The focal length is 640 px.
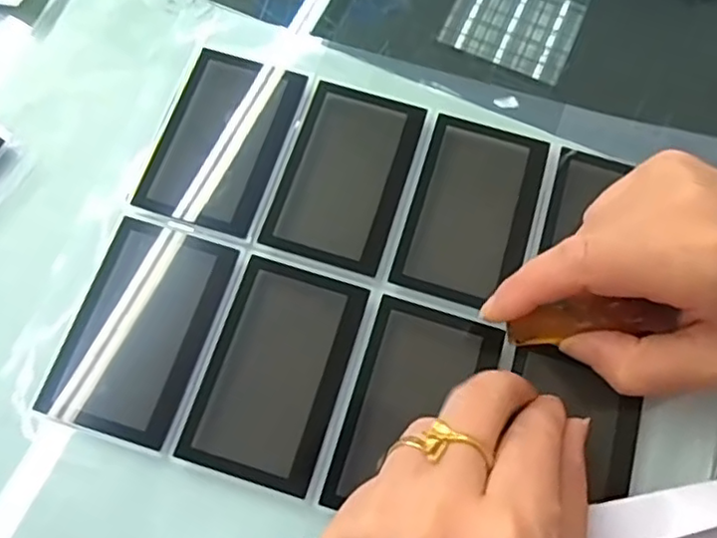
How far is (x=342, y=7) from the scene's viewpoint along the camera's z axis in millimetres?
318

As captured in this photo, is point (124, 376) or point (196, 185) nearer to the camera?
point (124, 376)

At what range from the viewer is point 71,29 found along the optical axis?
1.031ft

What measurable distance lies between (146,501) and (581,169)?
227 millimetres

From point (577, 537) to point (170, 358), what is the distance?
0.161m

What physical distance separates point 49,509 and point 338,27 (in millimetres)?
244

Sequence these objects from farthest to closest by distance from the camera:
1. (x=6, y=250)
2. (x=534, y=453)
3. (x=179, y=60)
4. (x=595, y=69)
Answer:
(x=595, y=69) > (x=179, y=60) > (x=6, y=250) > (x=534, y=453)

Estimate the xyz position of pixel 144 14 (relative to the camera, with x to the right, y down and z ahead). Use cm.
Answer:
(-10.7, -12.7, 32.0)

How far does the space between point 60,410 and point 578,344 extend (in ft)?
0.652

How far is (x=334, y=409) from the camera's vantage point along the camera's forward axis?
25.4 centimetres

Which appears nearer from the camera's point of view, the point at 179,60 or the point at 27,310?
the point at 27,310

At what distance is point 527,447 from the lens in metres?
0.195

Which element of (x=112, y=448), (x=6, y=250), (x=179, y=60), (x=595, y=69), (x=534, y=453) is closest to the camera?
(x=534, y=453)

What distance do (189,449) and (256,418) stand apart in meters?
0.027

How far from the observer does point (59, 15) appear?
31.7 centimetres

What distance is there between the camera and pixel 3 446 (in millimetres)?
246

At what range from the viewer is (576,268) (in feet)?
0.693

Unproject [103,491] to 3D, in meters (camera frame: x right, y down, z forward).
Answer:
(-0.095, 0.083, 0.239)

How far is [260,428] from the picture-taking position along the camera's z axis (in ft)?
0.811

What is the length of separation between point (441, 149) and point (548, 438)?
0.480 ft

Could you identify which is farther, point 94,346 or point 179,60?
point 179,60

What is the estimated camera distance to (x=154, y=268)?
0.268 m

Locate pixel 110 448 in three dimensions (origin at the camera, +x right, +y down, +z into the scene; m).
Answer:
(-0.094, 0.068, 0.243)
